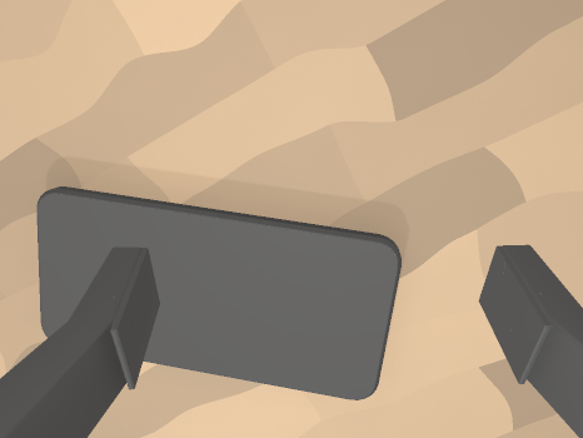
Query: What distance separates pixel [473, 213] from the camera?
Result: 18.4 centimeters
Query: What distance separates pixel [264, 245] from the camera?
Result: 19.1 centimeters
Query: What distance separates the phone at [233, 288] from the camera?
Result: 19.8 centimeters
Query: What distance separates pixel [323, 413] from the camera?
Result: 21.7 centimeters
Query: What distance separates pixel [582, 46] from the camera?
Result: 16.4 centimeters
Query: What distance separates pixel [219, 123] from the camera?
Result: 18.9 centimeters
